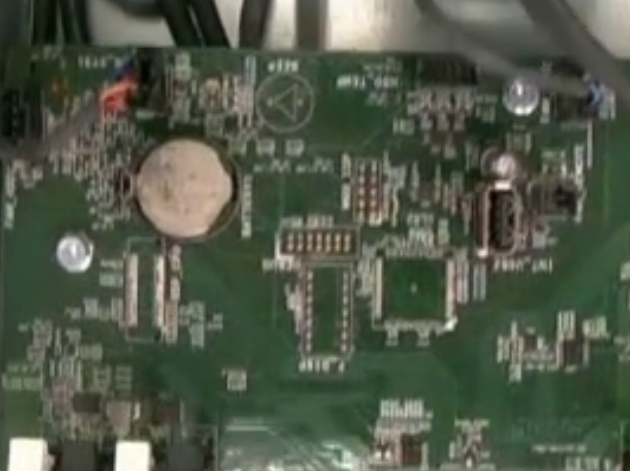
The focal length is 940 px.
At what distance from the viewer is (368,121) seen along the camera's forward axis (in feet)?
0.657

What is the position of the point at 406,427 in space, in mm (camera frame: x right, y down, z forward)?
(20, 41, 201)

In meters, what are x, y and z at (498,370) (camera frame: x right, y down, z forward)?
(0.039, 0.029, 0.200)

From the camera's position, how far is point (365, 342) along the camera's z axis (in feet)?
0.660

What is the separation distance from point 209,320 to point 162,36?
0.218ft

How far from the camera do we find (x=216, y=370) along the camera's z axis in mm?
203

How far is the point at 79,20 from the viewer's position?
0.216 m

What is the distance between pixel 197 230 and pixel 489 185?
2.37 inches

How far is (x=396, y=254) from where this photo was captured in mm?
201

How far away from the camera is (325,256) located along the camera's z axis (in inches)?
7.92

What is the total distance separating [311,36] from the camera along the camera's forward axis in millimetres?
215

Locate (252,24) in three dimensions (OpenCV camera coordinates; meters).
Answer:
(-0.014, -0.047, 0.211)

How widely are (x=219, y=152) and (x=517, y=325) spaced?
0.073m

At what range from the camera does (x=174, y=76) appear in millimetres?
202

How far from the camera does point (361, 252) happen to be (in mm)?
201

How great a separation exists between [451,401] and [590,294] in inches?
1.48

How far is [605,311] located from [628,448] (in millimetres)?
30

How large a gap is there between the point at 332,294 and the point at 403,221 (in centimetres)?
2.2
